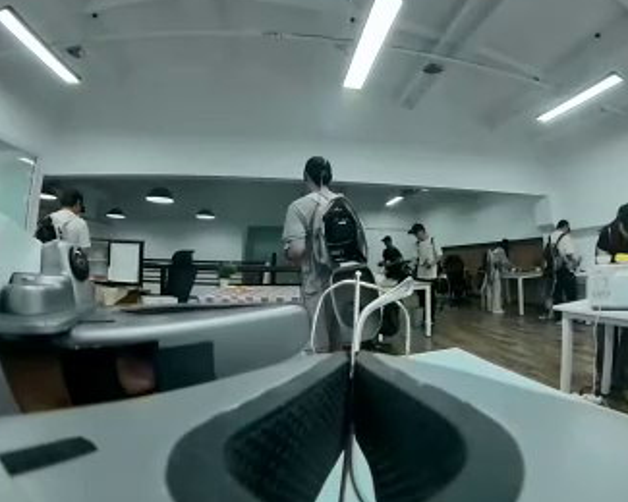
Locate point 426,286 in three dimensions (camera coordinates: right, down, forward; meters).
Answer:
(1.496, 0.508, 3.748)

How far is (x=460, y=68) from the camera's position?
285.4cm

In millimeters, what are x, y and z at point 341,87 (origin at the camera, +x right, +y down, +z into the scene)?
(339, -2276, 3658)

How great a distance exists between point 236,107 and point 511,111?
3.91m

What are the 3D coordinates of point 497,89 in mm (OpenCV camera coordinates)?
(2500, -2189, 3126)

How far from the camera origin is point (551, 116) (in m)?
2.53

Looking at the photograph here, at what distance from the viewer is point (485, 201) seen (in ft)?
16.73

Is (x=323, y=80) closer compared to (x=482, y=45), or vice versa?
(x=482, y=45)

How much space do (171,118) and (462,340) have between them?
475.3cm

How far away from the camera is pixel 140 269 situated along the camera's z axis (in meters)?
2.65

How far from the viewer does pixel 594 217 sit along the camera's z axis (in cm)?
308.6

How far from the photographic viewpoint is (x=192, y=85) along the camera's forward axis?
3.46m

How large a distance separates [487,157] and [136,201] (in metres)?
6.45

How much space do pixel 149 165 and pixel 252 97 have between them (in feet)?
5.25

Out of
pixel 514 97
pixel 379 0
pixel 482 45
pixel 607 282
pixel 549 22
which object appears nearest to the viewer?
pixel 607 282

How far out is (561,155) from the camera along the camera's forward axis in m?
3.52

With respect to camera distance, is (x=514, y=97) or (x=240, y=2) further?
(x=514, y=97)

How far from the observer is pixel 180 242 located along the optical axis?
17.790ft

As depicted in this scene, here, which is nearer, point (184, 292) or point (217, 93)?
point (184, 292)

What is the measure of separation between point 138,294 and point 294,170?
2.29 meters

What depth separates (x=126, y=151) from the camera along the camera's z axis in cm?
341.3

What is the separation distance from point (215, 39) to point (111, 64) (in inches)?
63.59

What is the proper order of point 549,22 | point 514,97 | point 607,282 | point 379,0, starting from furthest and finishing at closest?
point 514,97 → point 549,22 → point 379,0 → point 607,282
